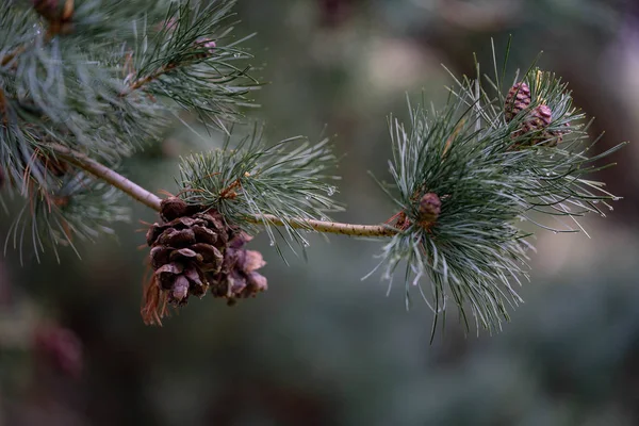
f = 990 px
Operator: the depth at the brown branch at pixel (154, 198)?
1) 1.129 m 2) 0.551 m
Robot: 2
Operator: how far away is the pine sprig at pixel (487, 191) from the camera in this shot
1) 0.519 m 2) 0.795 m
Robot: 1
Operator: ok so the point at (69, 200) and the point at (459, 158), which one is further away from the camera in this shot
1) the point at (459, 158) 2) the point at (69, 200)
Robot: 2
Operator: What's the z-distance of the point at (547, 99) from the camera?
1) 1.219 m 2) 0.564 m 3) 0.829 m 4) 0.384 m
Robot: 2
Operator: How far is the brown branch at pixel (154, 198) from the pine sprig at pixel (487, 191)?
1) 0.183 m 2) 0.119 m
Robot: 1
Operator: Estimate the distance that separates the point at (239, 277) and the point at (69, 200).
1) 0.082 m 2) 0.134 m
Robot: 2
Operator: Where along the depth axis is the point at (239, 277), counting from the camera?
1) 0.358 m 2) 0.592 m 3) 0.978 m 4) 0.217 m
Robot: 2
